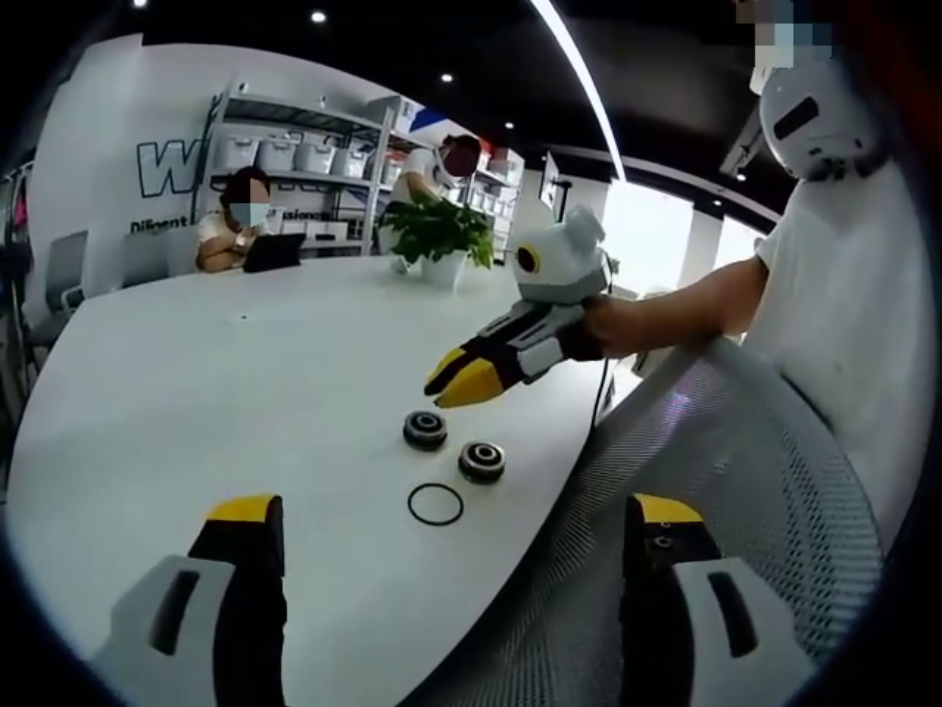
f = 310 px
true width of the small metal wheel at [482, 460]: 4.1 centimetres.
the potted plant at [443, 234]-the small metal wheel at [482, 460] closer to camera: The small metal wheel.
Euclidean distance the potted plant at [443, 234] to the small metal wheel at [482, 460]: 78.7 centimetres.
